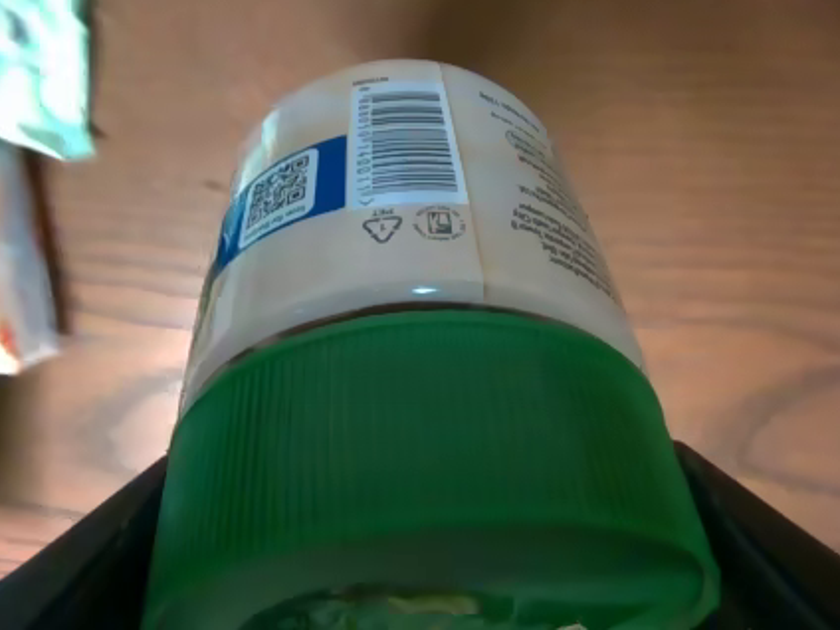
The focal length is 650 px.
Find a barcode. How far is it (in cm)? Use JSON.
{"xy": [405, 157], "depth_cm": 8.5}
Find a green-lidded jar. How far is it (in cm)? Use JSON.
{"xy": [426, 482], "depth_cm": 5.7}
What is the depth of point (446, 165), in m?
0.085
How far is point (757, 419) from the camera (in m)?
0.229
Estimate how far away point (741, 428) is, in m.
0.230
